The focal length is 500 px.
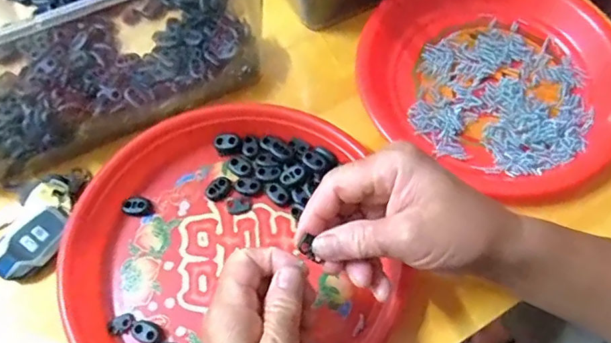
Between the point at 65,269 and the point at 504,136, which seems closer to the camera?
the point at 65,269

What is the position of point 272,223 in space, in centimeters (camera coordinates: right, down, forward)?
(-2.5, 4.1, 39.0)

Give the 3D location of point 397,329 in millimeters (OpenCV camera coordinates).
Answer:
(67, 115, 349)

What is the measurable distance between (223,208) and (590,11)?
377 millimetres

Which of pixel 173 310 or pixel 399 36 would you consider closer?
pixel 173 310

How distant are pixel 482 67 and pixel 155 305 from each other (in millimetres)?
337

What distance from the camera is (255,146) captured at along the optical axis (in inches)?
16.38

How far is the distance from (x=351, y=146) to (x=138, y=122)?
17.0 centimetres

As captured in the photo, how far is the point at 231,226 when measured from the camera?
38.9 centimetres

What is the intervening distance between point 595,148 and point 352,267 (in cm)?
25.0

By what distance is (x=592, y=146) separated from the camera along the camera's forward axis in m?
0.396

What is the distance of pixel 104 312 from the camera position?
36.0 centimetres

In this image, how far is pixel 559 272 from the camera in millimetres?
276

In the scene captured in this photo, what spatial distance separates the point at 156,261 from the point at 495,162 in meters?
0.277

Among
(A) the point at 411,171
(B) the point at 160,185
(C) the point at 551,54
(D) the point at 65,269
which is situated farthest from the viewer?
(C) the point at 551,54

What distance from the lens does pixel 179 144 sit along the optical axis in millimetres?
414

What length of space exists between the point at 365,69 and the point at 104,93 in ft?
0.709

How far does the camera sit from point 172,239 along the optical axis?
38.8 cm

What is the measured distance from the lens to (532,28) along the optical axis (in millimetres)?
468

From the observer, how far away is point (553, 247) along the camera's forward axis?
0.879 ft

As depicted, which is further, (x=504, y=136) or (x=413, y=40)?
(x=413, y=40)

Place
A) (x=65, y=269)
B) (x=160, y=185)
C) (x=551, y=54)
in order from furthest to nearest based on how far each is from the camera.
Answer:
(x=551, y=54) → (x=160, y=185) → (x=65, y=269)

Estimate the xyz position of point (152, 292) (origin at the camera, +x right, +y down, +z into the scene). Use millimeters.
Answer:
(-110, 89, 369)
